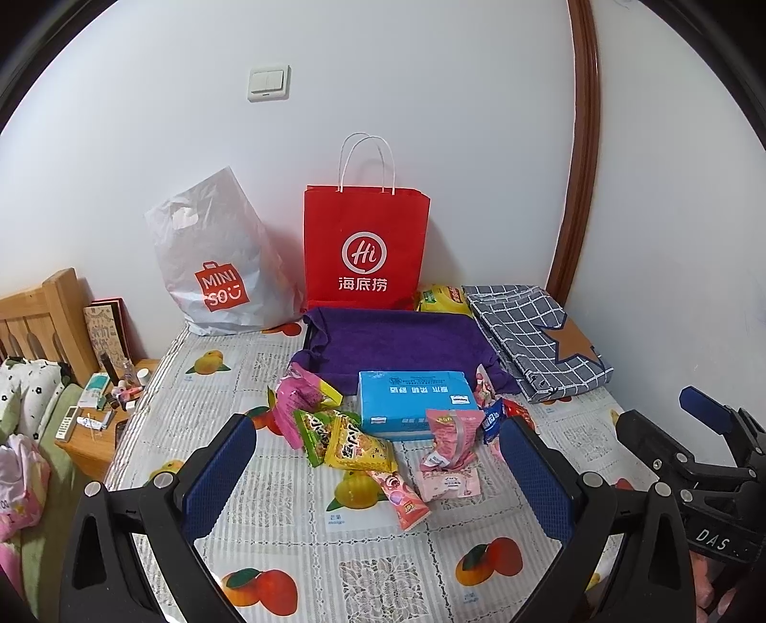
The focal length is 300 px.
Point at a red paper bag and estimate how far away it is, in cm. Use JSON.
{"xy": [366, 249], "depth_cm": 54.1}
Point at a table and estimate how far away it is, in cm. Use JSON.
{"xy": [383, 551], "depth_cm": 24.6}
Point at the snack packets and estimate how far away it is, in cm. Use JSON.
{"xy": [352, 444], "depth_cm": 31.5}
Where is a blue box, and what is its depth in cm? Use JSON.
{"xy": [412, 400], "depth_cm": 36.5}
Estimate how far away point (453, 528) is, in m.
0.270
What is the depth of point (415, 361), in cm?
52.6
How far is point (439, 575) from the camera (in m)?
0.223
